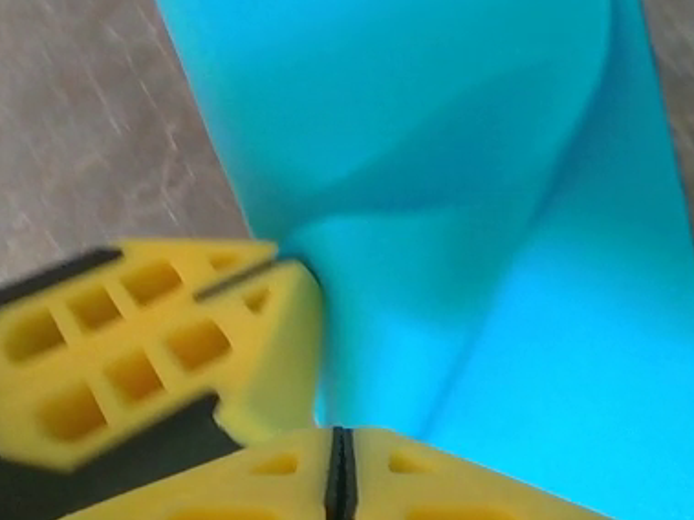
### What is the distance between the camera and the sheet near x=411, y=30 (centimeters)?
~10.8cm.

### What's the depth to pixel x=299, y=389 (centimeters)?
~13.8cm.

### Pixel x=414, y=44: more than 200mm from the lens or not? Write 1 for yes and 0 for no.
0

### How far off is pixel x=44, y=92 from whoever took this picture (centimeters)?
~20.2cm.

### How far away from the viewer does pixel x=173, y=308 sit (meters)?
~0.135m.

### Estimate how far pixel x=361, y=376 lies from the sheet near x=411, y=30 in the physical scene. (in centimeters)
~7.1cm.

